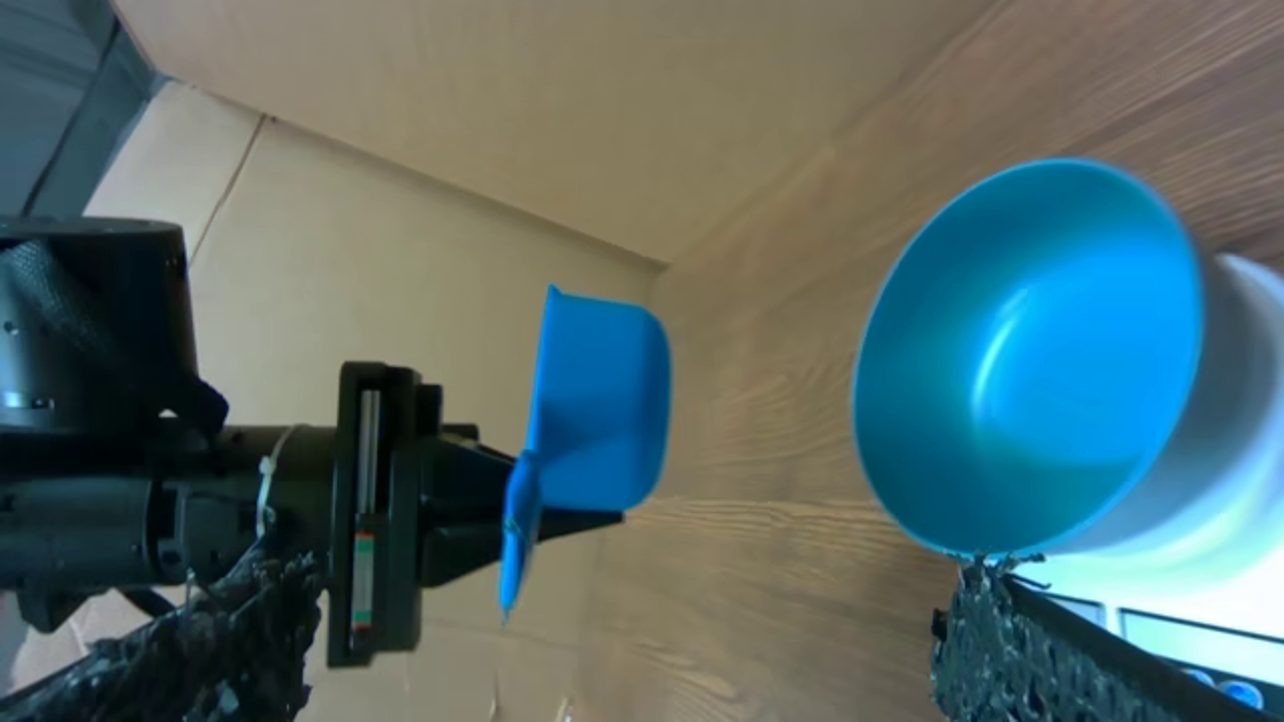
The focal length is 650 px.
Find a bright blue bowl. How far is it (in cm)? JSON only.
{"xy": [1028, 364], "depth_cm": 32.3}
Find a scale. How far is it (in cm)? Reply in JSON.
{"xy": [1178, 594], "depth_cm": 25.2}
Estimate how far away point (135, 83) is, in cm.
207.8
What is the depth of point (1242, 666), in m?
0.23
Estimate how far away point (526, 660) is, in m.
0.93
